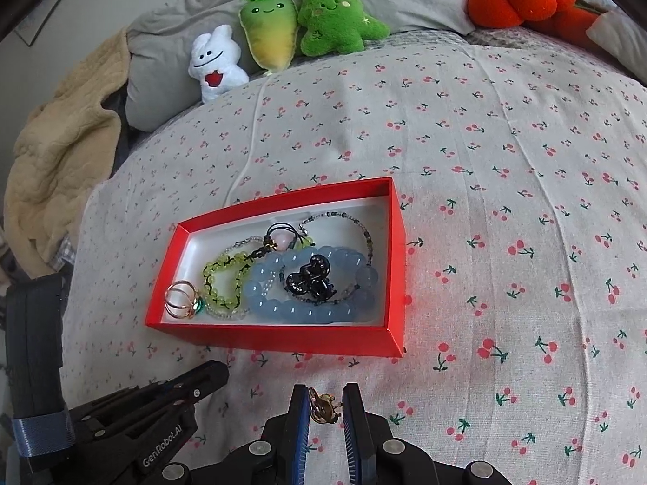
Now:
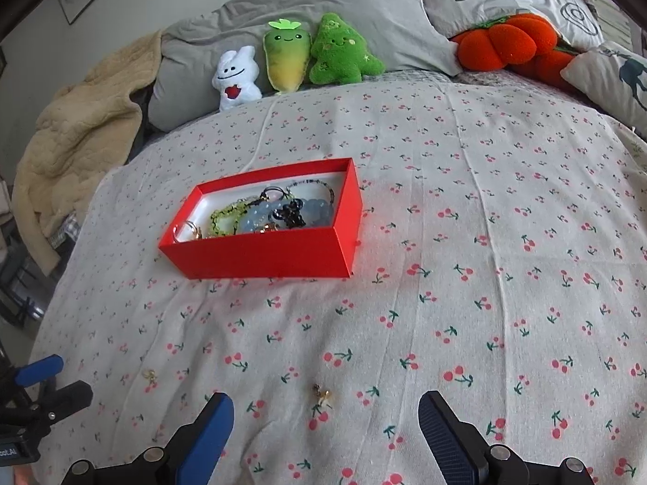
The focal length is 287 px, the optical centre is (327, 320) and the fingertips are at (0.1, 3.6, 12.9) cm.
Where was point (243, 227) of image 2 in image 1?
[248, 296]
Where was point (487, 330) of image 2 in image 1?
[567, 431]
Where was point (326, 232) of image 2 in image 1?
[376, 330]
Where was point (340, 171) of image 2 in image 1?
[372, 196]
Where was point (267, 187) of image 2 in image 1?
[273, 224]
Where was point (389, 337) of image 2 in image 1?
[457, 452]
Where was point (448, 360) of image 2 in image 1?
[522, 474]
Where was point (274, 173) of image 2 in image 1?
[281, 202]
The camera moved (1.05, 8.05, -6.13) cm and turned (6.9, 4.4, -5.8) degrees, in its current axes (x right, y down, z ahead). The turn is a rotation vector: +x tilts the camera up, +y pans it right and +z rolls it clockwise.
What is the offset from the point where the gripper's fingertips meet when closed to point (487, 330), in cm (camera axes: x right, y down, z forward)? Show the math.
Same point in image 1: (567, 431)
Lens distortion: too large to triangulate
Estimated depth ≈ 17.0 cm
Right of the camera ≈ 10.7 cm
Down from the camera ≈ 0.7 cm
Offset = (right, down, depth) − fingertips = (10.7, 0.7, 17.0) − (0.1, 3.6, 12.9) = (10.6, -2.9, 4.1) cm
Between the fingers? no
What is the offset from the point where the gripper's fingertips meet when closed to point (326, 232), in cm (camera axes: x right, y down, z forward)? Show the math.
Same point in image 1: (376, 330)
Lens distortion: small
Without the rotation = (376, 330) rotated by (-6.9, -4.4, 5.8) degrees = (351, 368)
Parallax in y = 368 − 232 = 136 px
Pixels from centre = 368 − 320 = 48 px
Depth = (focal length × move down − pixels from centre × move ahead) / parallax = (287 × 8.05 − 48 × (-6.13)) / 136 = (2310.35 − (-294.24)) / 136 = 2604.59 / 136 = 19.2 cm
Right of the camera ≈ 0.0 cm
Down from the camera ≈ -6.0 cm
Offset = (right, down, depth) − fingertips = (0.0, -6.0, 19.2) − (0.1, 3.6, 12.9) = (-0.1, -9.6, 6.3) cm
Between the fingers? no
